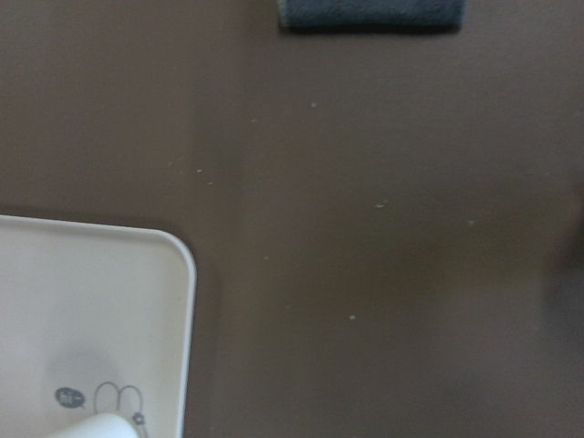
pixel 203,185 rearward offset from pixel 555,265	5.3 centimeters
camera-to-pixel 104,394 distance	33.0 centimeters
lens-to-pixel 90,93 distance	33.6 centimeters
